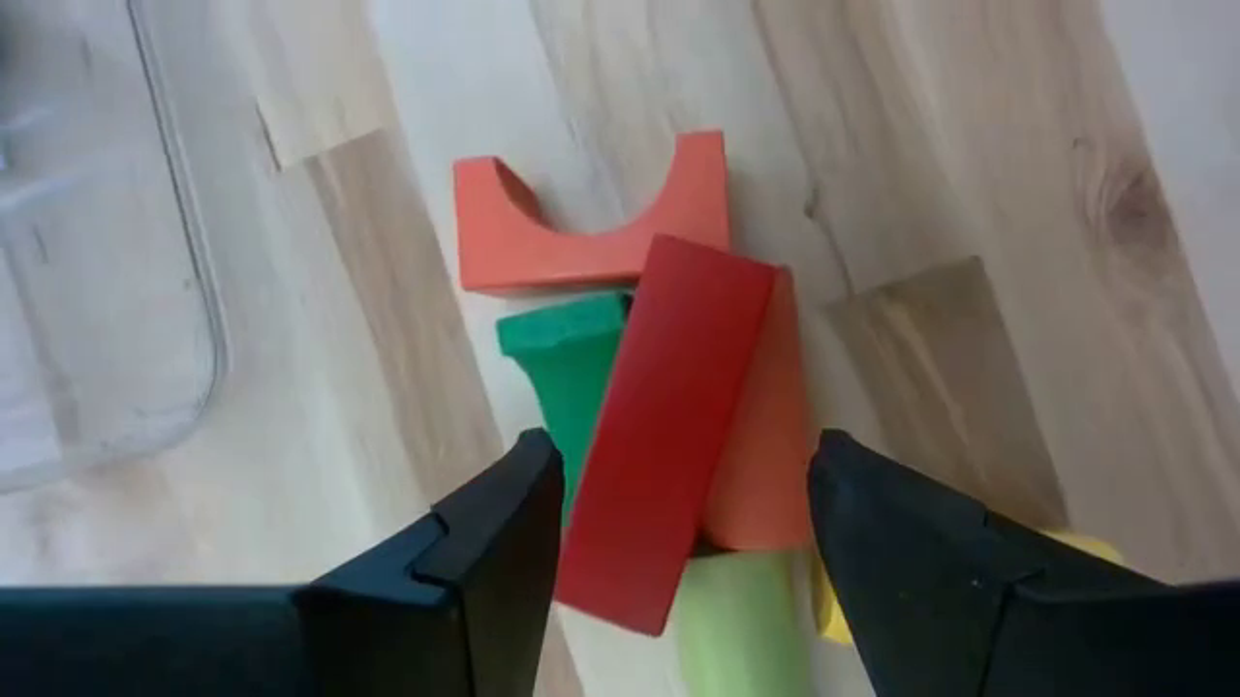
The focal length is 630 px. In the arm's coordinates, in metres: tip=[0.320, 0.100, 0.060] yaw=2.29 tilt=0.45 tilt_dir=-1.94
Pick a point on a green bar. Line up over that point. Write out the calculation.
Green bar: at (743, 641)
Going straight down, the gripper lands at: (690, 458)
Error right in the image ~ 0.008 m
Error up in the image ~ -0.041 m
Image right, in the arm's axes = (cos(yaw), sin(yaw)) = (cos(2.29), sin(2.29)) = (-0.659, 0.752)
Image up, in the arm's axes = (-sin(yaw), cos(yaw)) = (-0.752, -0.659)
Move = error right * image right + error up * image up = 0.008 * (-0.659, 0.752) + (-0.041) * (-0.752, -0.659) = (0.026, 0.033) m
Goal = tip + move = (0.320, 0.100) + (0.026, 0.033) = (0.346, 0.133) m
Distance to move = sqrt(0.026**2 + 0.033**2) = 0.042 m
Lined up before the move (within 0.02 m)? 0.042 >= 0.02, so no
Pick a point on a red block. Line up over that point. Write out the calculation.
Red block: at (704, 291)
Going straight down, the gripper lands at: (690, 458)
Error right in the image ~ 0.003 m
Error up in the image ~ 0.032 m
Image right, in the arm's axes = (cos(yaw), sin(yaw)) = (cos(2.29), sin(2.29)) = (-0.659, 0.752)
Image up, in the arm's axes = (-sin(yaw), cos(yaw)) = (-0.752, -0.659)
Move = error right * image right + error up * image up = 0.003 * (-0.659, 0.752) + 0.032 * (-0.752, -0.659) = (-0.026, -0.019) m
Goal = tip + move = (0.320, 0.100) + (-0.026, -0.019) = (0.294, 0.081) m
Distance to move = sqrt((-0.026)**2 + (-0.019)**2) = 0.032 m
Lined up before the move (within 0.02 m)? 0.032 >= 0.02, so no
